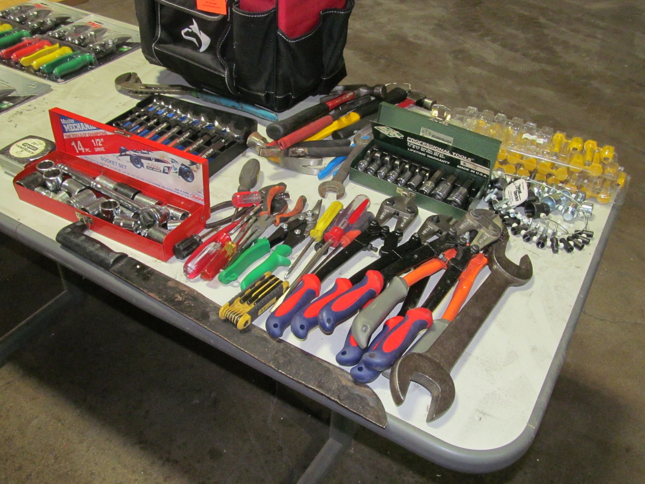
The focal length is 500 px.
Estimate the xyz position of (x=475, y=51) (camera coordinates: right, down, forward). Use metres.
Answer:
(1.11, -1.39, 3.66)

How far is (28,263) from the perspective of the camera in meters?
1.99

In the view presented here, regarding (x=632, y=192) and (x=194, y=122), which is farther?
(x=632, y=192)

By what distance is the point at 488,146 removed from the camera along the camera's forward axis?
1142mm

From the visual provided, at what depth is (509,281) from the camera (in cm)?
100

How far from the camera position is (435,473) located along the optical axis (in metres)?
1.54

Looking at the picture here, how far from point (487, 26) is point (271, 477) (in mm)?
3774

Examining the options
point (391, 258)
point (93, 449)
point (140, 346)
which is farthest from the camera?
point (140, 346)

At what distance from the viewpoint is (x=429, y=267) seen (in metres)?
0.99

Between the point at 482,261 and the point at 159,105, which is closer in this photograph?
the point at 482,261

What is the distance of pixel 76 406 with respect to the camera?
63.0 inches

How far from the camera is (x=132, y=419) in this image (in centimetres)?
158

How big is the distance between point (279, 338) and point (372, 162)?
1.85ft

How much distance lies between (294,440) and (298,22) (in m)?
1.21

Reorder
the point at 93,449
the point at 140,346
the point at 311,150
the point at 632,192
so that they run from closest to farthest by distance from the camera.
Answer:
the point at 311,150
the point at 93,449
the point at 140,346
the point at 632,192

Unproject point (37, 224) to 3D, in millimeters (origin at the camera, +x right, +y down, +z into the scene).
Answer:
(-604, -38, 1067)

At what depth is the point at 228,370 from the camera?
5.68 ft

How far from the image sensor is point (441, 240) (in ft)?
3.43

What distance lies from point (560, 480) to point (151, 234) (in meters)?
1.41

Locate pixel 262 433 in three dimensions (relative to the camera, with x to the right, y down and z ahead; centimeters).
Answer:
(-19, 60, 158)

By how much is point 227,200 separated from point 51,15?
3.94 feet

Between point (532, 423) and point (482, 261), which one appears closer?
point (532, 423)

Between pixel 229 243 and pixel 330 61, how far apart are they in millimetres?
696
